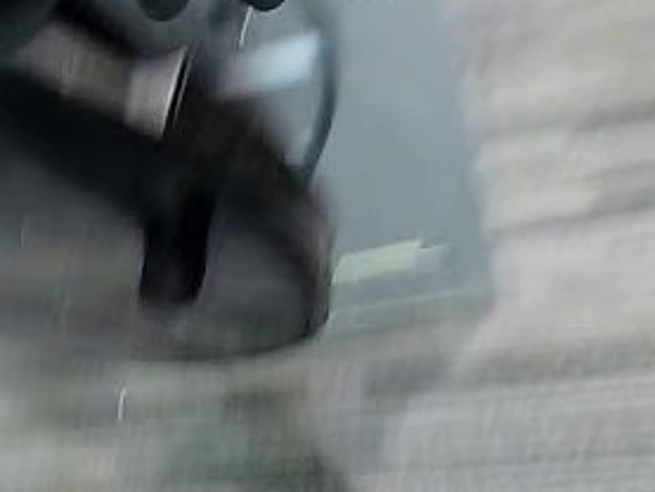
Compute the depth of the point at (x=303, y=365) in camera coordinates.
0.624 m.
Give me the depth of the point at (x=450, y=455).
0.580 m.
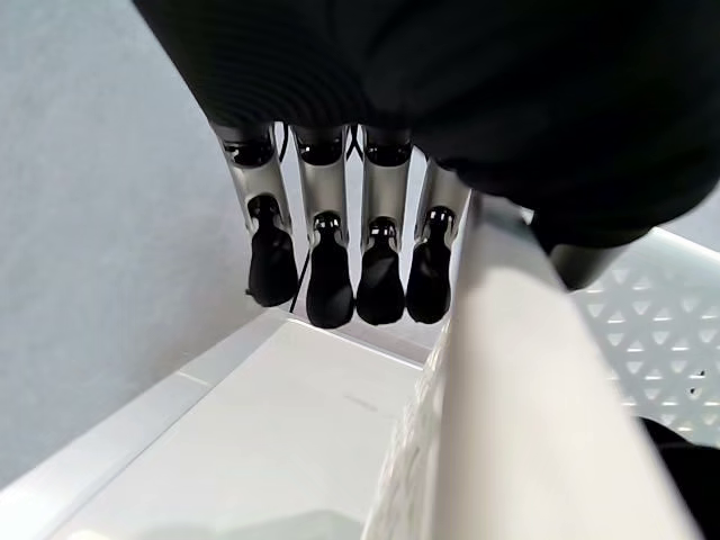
Compute the depth of the point at (x=21, y=221) in camera coordinates.
0.448 m.
Give me the depth of the point at (x=494, y=312).
0.076 m.
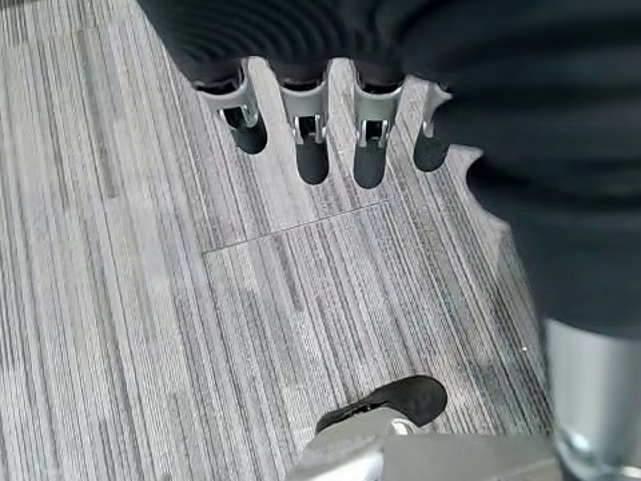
Compute the depth of the point at (x=263, y=20) in camera coordinates.
0.067 m.
Give me the depth of the point at (x=485, y=404).
0.528 m.
